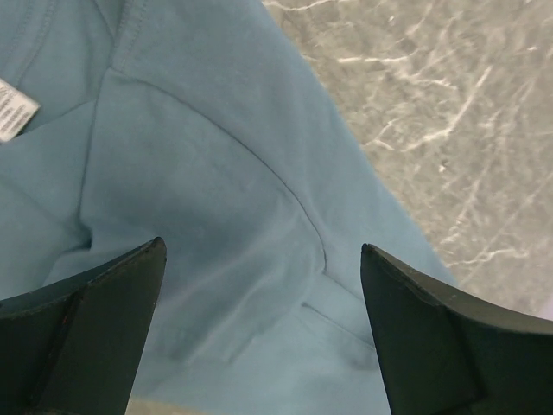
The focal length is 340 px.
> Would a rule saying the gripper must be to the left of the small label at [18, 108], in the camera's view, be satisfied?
no
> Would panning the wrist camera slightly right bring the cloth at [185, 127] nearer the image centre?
no
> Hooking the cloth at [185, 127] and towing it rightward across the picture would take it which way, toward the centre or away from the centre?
toward the centre
